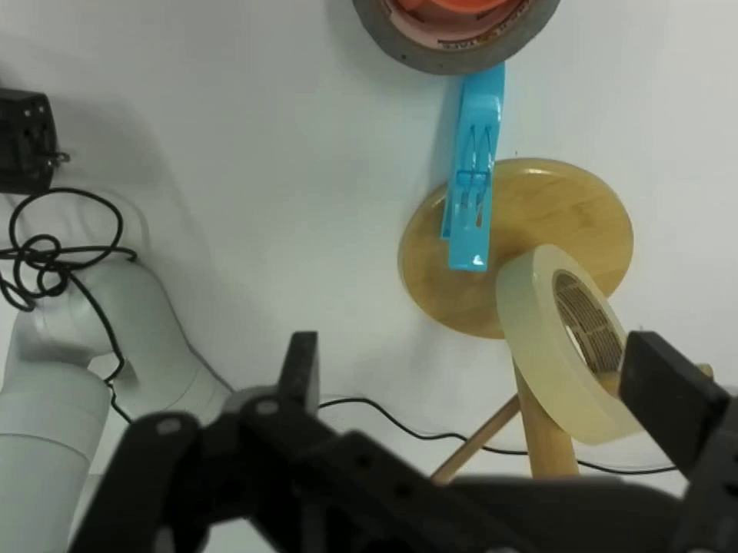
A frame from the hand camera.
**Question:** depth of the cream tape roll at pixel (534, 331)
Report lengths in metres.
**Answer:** approx. 0.274 m

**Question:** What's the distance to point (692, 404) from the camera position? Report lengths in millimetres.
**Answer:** approx. 127 mm

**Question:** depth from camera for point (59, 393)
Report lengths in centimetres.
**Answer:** approx. 37.4 cm

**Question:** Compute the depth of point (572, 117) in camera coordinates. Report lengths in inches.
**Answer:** approx. 13.9 in

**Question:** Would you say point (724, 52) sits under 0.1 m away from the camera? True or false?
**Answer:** false

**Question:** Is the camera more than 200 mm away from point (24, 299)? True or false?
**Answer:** true

